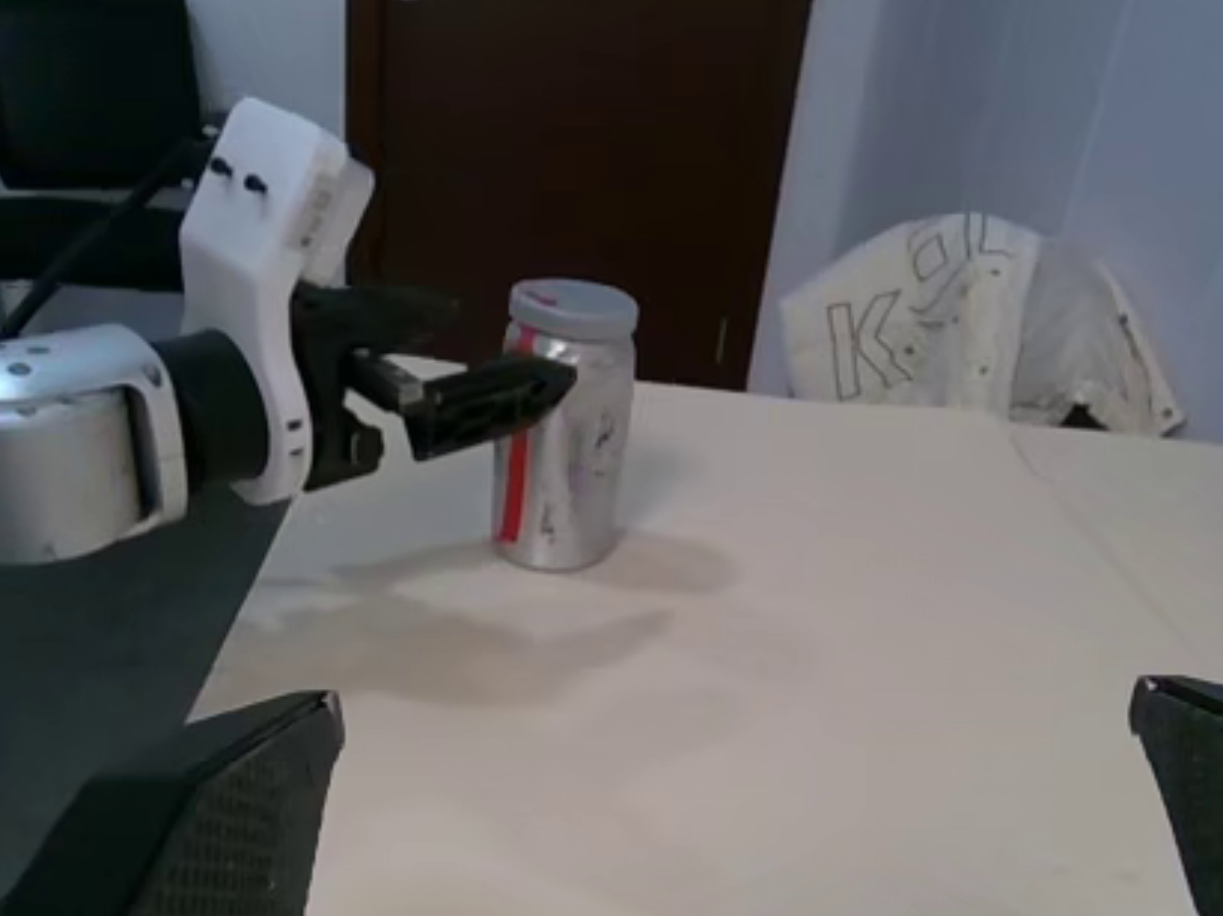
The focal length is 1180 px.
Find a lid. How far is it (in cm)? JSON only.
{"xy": [563, 307], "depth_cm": 45.5}
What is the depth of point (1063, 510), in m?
0.657
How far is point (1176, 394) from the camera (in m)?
1.319
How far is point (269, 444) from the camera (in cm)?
38.0
